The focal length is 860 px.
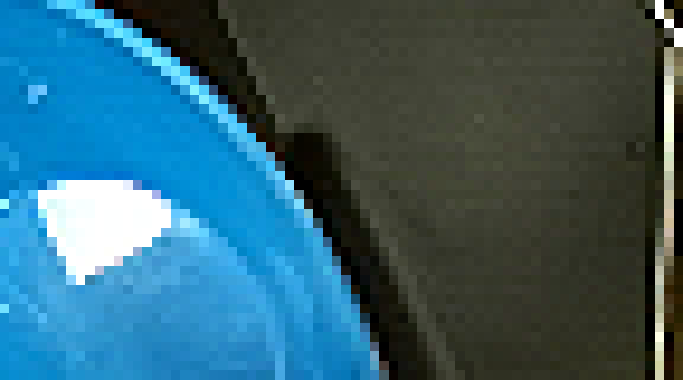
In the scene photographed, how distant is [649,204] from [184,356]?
1.141 ft

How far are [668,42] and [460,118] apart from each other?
0.115 meters

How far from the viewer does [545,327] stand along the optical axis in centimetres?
49.1

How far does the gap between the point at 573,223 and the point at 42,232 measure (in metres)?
0.351

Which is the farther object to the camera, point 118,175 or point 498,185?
point 498,185

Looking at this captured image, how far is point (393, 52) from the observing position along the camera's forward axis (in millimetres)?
520

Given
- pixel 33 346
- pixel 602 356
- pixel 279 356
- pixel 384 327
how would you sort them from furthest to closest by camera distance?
1. pixel 384 327
2. pixel 602 356
3. pixel 33 346
4. pixel 279 356

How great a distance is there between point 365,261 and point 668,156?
17.8cm

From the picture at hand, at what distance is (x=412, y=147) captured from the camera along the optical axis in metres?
0.518

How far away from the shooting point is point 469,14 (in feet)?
1.638

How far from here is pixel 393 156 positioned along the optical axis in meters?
0.523

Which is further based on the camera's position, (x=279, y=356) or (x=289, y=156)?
(x=289, y=156)

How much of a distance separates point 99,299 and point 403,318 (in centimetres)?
35.1

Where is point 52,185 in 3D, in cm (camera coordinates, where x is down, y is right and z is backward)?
(-0.1, -6.3, -18.3)

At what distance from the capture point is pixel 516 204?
49.4 cm

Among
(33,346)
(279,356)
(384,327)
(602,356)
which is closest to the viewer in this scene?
(279,356)

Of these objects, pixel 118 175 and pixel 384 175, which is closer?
pixel 118 175

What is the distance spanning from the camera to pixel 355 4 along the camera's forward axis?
20.81 inches

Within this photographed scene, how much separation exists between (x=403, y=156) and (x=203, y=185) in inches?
14.56

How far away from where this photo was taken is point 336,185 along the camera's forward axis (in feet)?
1.769

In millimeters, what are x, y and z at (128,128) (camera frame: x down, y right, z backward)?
(-11, -40, -156)

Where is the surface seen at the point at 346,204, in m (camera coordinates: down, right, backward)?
(0.008, 0.002, -0.537)

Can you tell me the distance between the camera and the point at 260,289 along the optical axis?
0.167m
